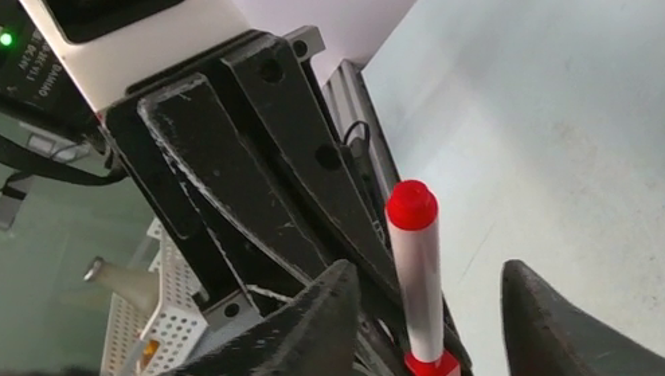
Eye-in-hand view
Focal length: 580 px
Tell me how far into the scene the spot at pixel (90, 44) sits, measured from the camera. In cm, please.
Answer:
Roughly 19.5 cm
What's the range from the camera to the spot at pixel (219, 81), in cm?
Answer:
Roughly 19.7 cm
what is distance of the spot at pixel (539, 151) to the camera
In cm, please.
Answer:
Roughly 45.7 cm
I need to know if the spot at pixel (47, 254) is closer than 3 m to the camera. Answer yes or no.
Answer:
Yes
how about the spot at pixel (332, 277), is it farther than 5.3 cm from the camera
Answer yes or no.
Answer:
Yes
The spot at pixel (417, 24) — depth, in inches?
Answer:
Roughly 29.4 in
